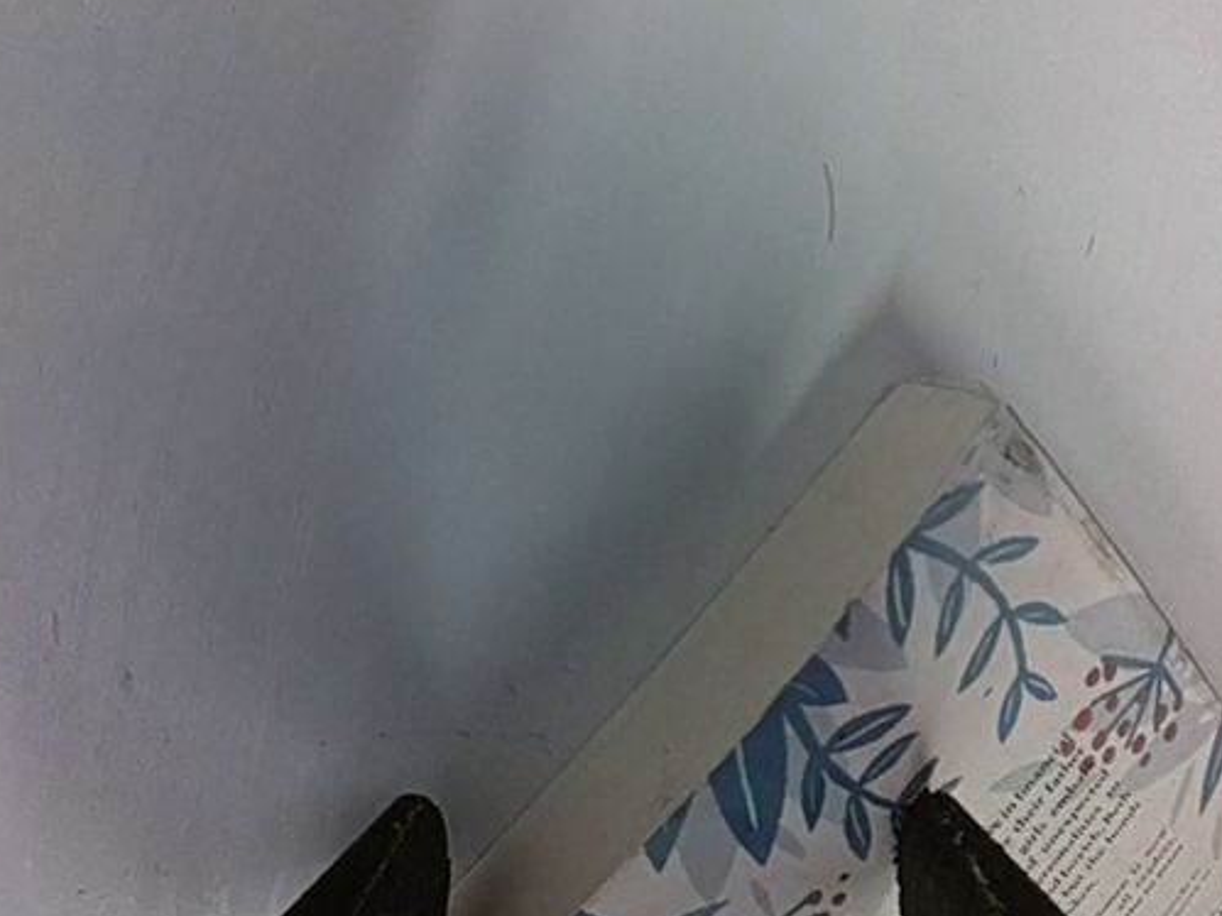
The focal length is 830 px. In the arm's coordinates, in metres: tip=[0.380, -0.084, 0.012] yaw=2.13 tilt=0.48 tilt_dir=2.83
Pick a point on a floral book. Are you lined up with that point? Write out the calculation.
Floral book: at (997, 797)
Where the gripper would land: (687, 832)
Error right in the image: about 0.040 m
Error up in the image: about -0.002 m
Image right, in the arm's axes = (cos(yaw), sin(yaw)) = (cos(2.13), sin(2.13)) = (-0.531, 0.848)
Image up, in the arm's axes = (-sin(yaw), cos(yaw)) = (-0.848, -0.531)
Move = error right * image right + error up * image up = 0.040 * (-0.531, 0.848) + (-0.002) * (-0.848, -0.531) = (-0.020, 0.035) m
Goal = tip + move = (0.380, -0.084) + (-0.020, 0.035) = (0.360, -0.049) m
Distance to move = sqrt((-0.020)^2 + 0.035^2) = 0.040 m
Lined up (within 0.02 m)? 0.040 >= 0.02, so no
